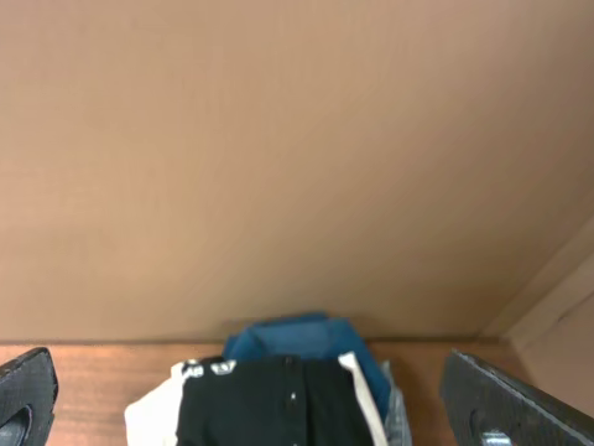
Q: Based on the wrist camera image, which vertical direction must the end effector shift to point directly at the black fabric at (x=281, y=402)? down
Which way is the black fabric at (x=281, y=402) from the fingertips, left or right, and how far? Measure in centimeters. A rough figure will do. right by 2 cm
what is distance of the black fabric at (x=281, y=402) to the camera
Measure in centimeters. A rough figure will do. 34 cm
